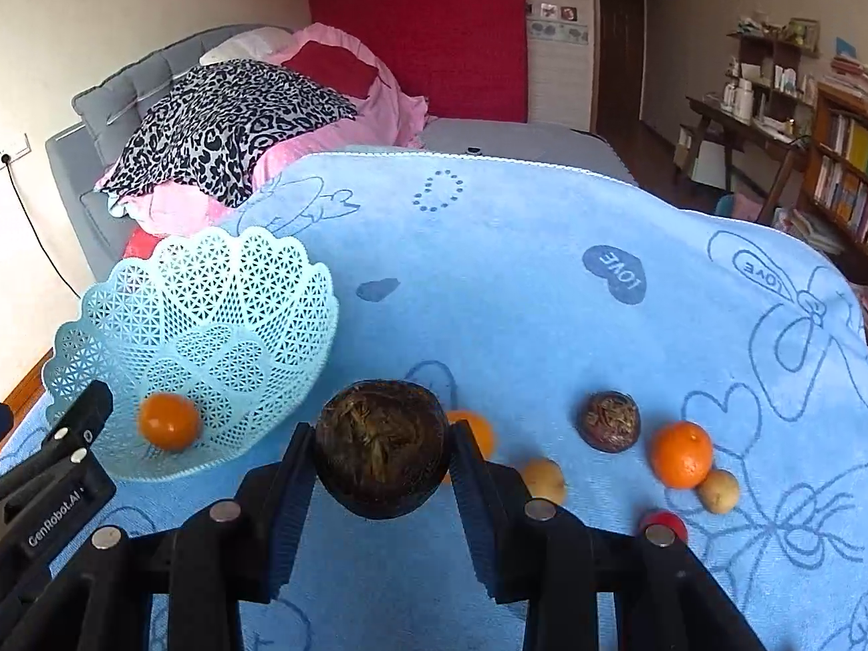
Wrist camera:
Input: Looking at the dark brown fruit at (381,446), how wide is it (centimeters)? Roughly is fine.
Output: About 4 cm
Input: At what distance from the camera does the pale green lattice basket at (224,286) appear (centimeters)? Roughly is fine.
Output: About 32 cm
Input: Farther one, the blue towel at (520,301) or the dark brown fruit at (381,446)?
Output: The blue towel
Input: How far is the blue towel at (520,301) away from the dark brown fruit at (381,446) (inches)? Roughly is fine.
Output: About 9 in
